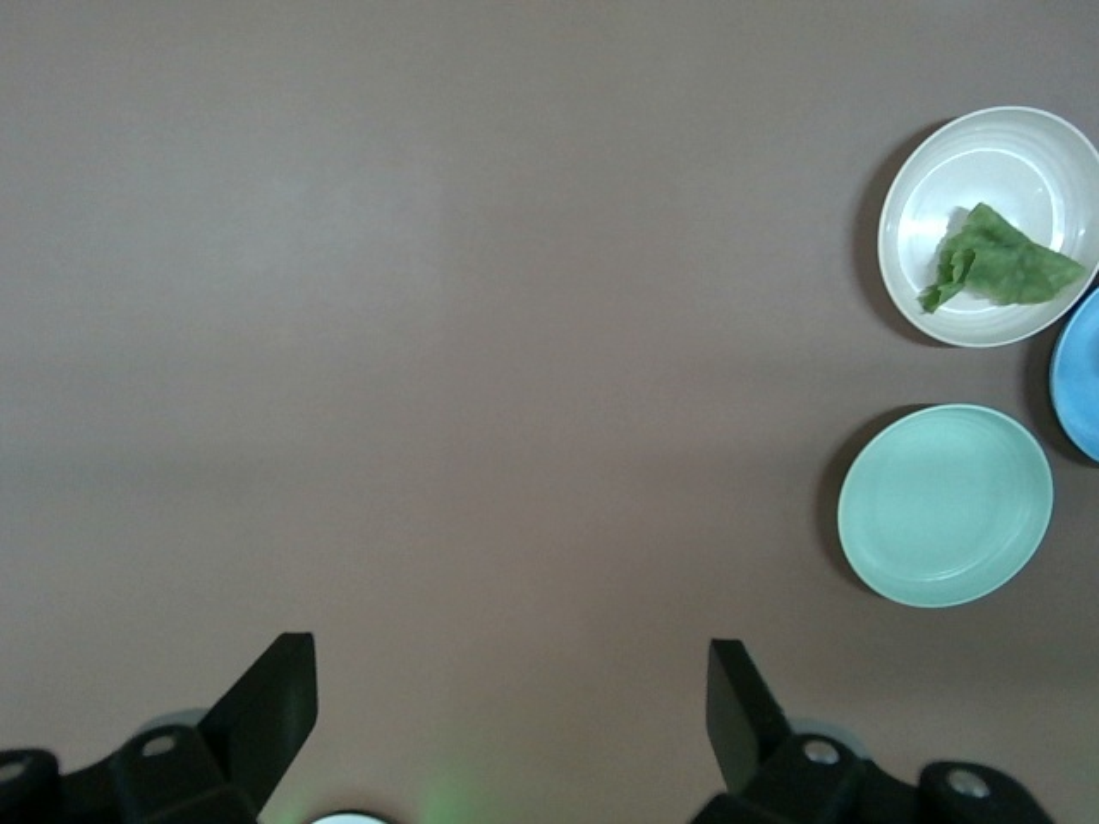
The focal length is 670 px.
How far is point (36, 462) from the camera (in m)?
0.63
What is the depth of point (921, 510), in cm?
62.3
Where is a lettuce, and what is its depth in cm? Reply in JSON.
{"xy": [1000, 261], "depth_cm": 56.7}
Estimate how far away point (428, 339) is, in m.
0.60
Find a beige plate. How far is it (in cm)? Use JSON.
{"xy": [962, 172], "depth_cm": 56.8}
